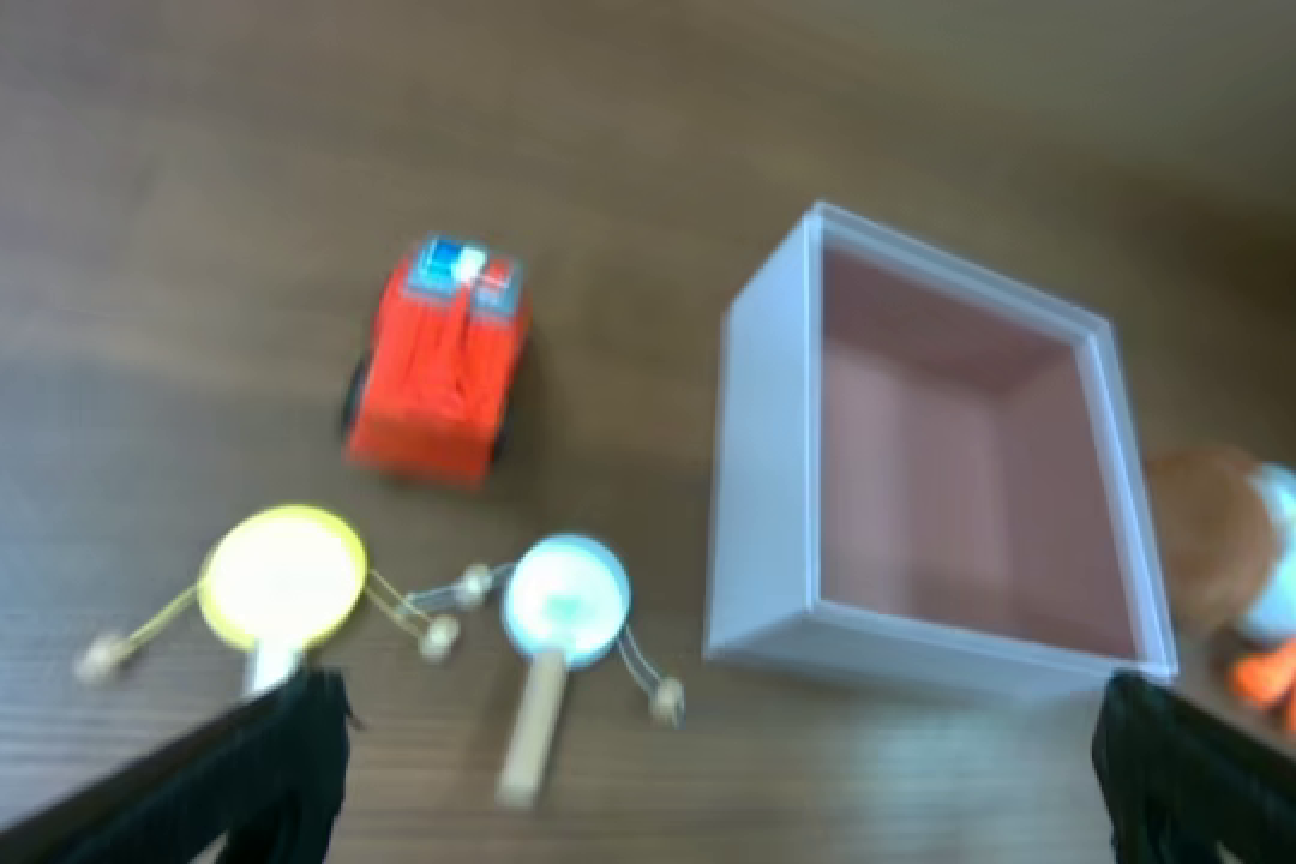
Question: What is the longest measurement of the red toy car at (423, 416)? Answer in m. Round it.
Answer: 0.09

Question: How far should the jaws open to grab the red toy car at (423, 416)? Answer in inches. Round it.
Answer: 2

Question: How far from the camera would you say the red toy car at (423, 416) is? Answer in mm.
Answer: 267

